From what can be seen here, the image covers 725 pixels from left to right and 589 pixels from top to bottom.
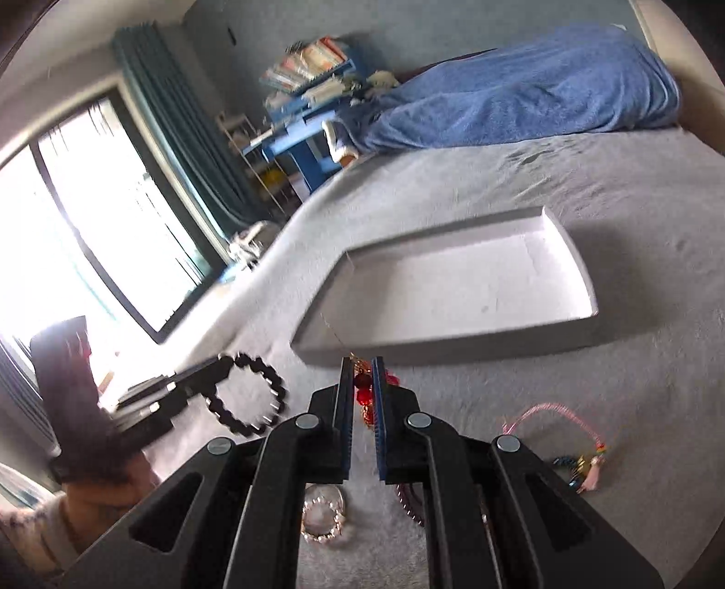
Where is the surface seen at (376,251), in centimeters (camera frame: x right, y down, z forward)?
(2.0, -6.2, 40.3)

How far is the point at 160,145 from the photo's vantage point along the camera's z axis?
1.418 m

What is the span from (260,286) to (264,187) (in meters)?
1.863

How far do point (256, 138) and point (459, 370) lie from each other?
1.714m

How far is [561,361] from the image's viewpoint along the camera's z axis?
0.180 meters

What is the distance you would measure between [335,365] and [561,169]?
21.08 inches

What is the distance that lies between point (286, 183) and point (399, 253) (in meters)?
2.102

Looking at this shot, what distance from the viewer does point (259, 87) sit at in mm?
1642

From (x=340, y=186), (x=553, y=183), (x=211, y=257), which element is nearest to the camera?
(x=553, y=183)

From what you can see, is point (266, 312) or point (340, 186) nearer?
point (266, 312)

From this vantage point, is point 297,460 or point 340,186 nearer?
point 297,460

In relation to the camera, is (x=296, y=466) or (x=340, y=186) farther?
(x=340, y=186)

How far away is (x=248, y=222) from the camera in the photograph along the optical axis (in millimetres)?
1916

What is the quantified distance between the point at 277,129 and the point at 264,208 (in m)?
0.778

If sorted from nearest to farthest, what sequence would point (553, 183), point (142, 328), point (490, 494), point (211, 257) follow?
point (490, 494)
point (553, 183)
point (142, 328)
point (211, 257)

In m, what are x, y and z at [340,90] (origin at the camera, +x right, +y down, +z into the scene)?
(-0.102, -0.959, 1.077)

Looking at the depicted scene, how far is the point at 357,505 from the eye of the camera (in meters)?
0.165

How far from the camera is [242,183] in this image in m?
1.933

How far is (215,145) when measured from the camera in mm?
1696

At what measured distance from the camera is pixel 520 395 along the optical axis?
17.9 cm

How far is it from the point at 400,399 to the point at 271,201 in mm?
2329

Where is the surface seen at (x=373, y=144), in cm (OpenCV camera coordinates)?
(4.3, -56.7, 96.6)

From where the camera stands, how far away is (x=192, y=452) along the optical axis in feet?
0.869
